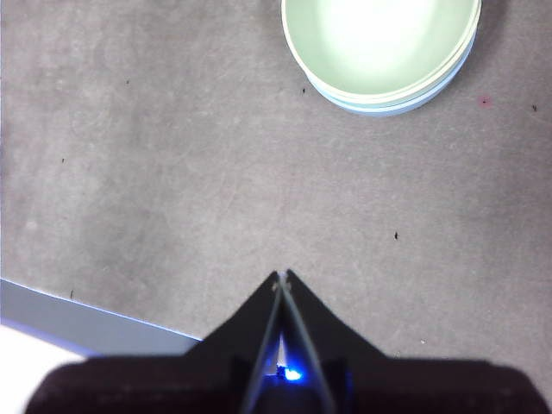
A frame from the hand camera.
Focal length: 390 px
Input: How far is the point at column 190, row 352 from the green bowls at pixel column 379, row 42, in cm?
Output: 34.3
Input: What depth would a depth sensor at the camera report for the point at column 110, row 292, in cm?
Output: 41.4
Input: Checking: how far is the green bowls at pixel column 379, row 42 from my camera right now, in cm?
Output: 35.3
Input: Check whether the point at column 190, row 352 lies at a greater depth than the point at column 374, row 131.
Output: nope
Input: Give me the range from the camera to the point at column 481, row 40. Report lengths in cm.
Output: 33.7
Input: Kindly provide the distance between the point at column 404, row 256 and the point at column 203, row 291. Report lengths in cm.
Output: 19.3
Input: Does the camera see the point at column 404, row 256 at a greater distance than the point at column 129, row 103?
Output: nope
